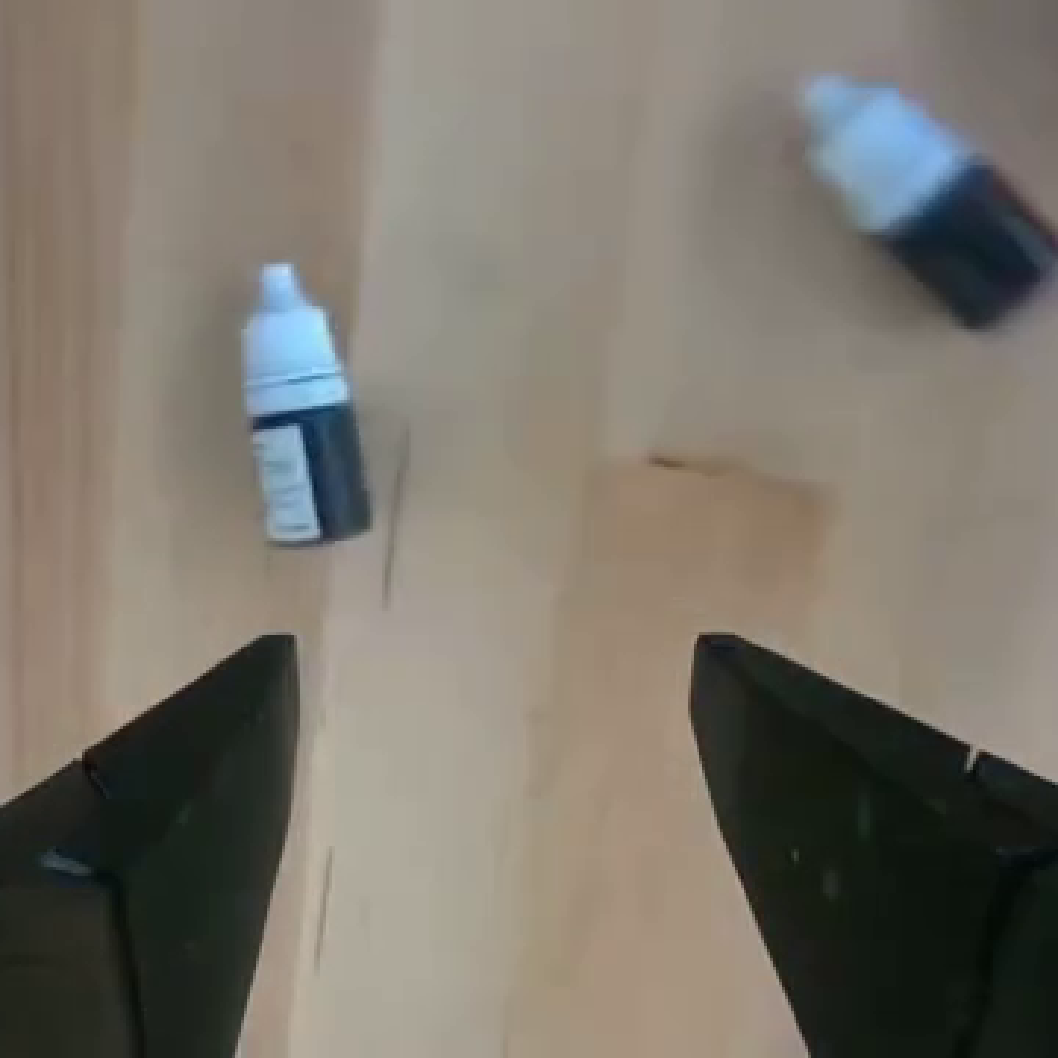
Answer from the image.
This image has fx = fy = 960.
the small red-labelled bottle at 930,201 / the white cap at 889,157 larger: The small red-labelled bottle.
